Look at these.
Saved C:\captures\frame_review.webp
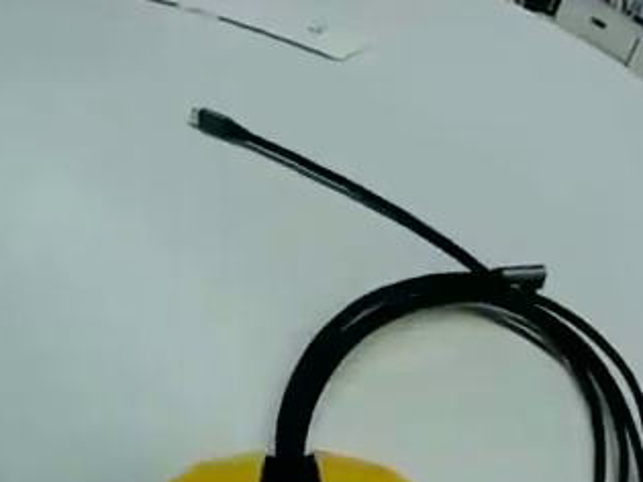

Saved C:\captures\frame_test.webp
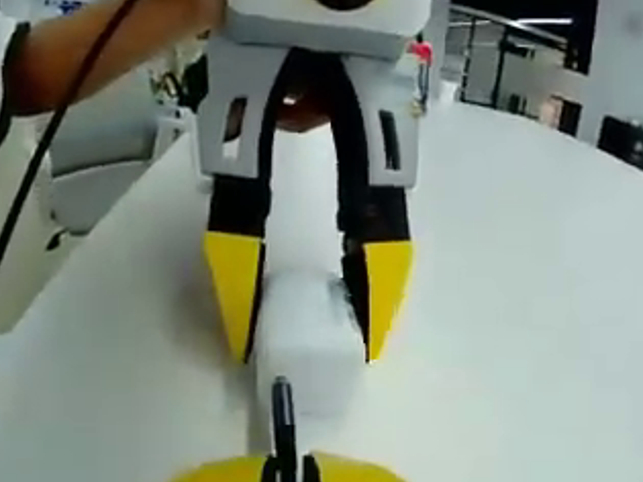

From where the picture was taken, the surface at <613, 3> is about 2436 millimetres away.
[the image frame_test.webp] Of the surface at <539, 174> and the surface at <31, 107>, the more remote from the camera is the surface at <539, 174>.
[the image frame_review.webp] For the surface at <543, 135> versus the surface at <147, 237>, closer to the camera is the surface at <147, 237>.
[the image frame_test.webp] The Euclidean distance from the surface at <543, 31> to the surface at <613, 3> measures 2794 millimetres.
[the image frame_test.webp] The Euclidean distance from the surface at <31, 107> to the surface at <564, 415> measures 384 millimetres.
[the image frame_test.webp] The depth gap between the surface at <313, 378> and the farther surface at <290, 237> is 149 millimetres.
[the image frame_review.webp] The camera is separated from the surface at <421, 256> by 192 millimetres.
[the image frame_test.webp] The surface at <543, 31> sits 4913 millimetres from the camera.
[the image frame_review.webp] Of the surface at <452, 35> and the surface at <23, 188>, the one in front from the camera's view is the surface at <23, 188>.
